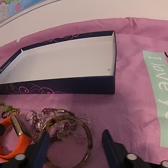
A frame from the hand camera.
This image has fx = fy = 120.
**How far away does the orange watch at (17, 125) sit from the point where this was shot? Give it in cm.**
Its depth is about 13cm.

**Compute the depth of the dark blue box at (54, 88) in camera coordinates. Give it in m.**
The depth is 0.19m.

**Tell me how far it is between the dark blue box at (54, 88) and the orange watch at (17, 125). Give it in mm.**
78mm

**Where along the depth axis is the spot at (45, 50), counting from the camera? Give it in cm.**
35cm from the camera.

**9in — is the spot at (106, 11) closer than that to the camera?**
No

